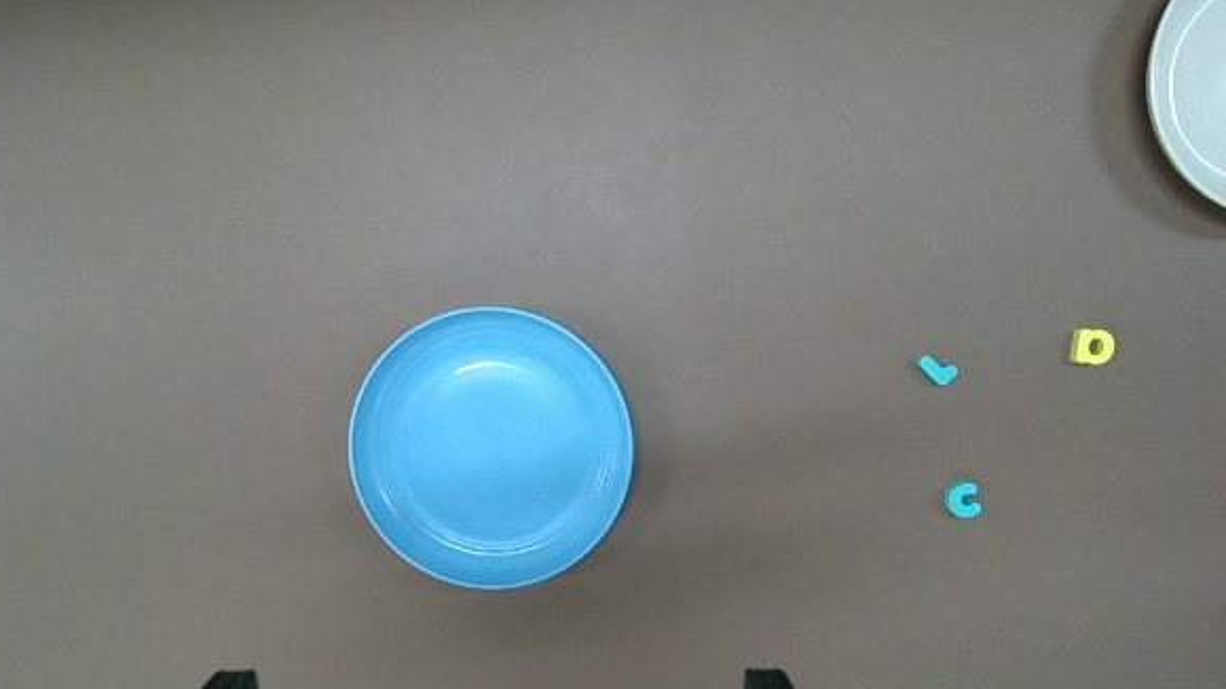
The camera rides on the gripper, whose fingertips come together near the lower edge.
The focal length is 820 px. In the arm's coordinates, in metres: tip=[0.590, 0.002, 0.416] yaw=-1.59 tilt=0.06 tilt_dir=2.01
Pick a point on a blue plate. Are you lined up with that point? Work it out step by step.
Blue plate: at (491, 442)
Going straight down, the gripper lands at: (574, 397)
Offset right in the image ~ -0.060 m
Offset up in the image ~ -0.031 m
Image right, in the arm's axes = (cos(yaw), sin(yaw)) = (cos(-1.59), sin(-1.59)) = (-0.019, -1.000)
Image up, in the arm's axes = (-sin(yaw), cos(yaw)) = (1.000, -0.019)
Move = offset right * image right + offset up * image up = -0.060 * (-0.019, -1.000) + (-0.031) * (1.000, -0.019) = (-0.030, 0.061) m
Goal = tip + move = (0.590, 0.002) + (-0.030, 0.061) = (0.560, 0.063) m
Distance to move = sqrt((-0.030)**2 + 0.061**2) = 0.068 m
Lined up (within 0.02 m)? 0.068 >= 0.02, so no
